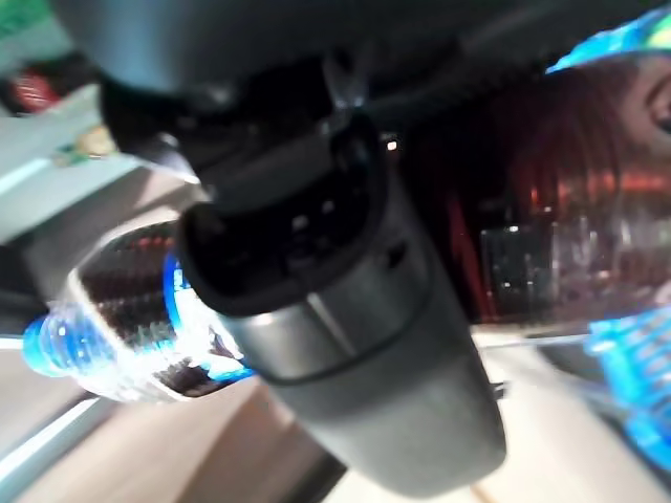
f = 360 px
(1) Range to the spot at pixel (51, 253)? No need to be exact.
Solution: Roughly 71cm
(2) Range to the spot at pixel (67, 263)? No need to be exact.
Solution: Roughly 72cm
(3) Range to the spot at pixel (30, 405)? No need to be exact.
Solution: Roughly 57cm
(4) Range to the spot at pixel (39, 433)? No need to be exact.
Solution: Roughly 57cm
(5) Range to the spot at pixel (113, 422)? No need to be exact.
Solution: Roughly 66cm
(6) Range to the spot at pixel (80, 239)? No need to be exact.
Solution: Roughly 73cm
